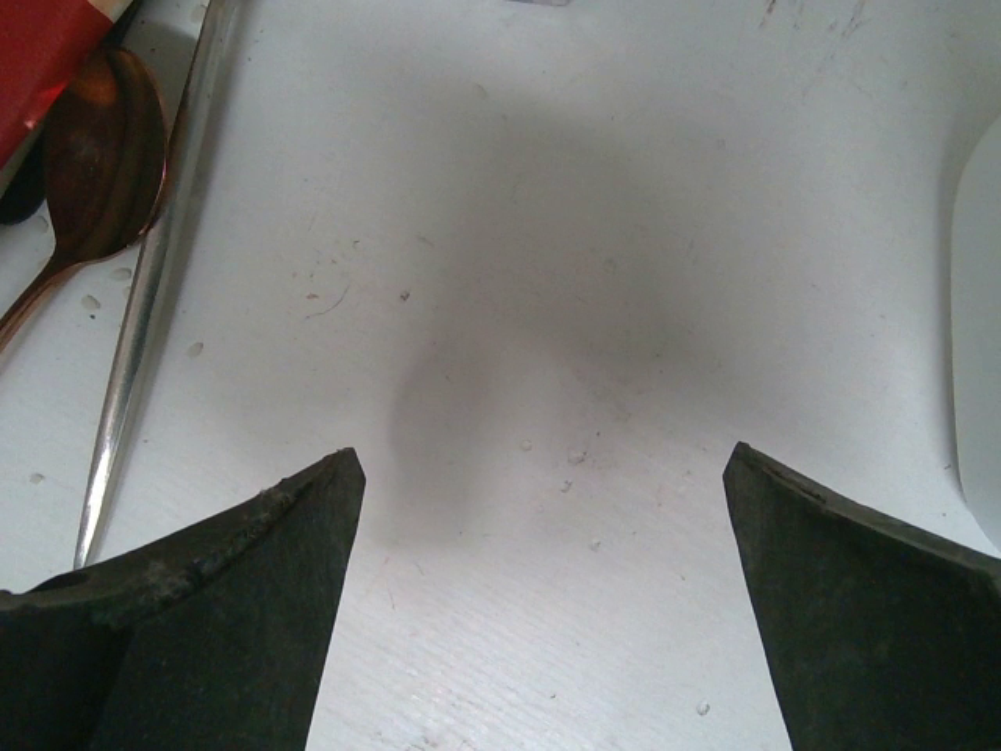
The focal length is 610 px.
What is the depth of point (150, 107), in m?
0.147
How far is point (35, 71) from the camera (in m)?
0.140
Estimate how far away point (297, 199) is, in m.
0.167
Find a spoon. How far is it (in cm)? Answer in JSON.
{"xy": [105, 129], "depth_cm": 14.9}
